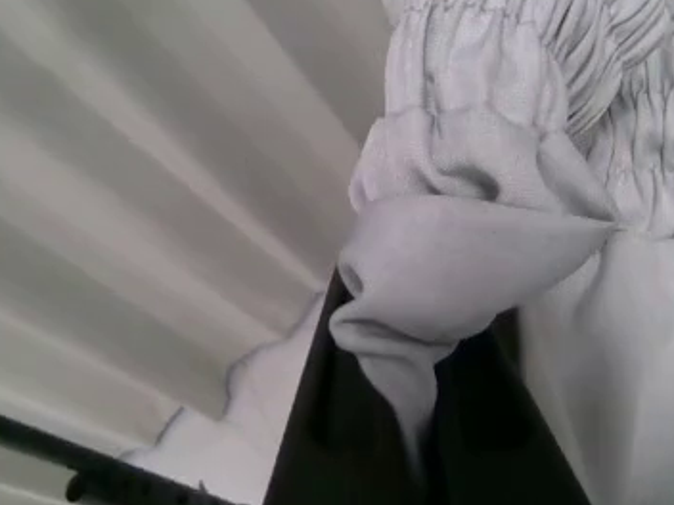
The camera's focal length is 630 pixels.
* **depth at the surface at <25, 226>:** 107 centimeters
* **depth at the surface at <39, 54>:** 92 centimeters
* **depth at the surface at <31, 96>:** 94 centimeters
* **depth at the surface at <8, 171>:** 99 centimeters
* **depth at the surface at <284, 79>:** 111 centimeters
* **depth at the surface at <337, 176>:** 130 centimeters
